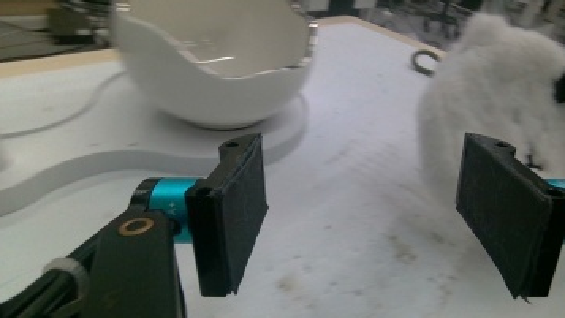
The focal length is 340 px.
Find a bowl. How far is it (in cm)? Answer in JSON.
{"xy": [214, 32], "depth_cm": 28.4}
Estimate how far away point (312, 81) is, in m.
0.39
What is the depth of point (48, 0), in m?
1.76
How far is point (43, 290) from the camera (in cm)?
5.9
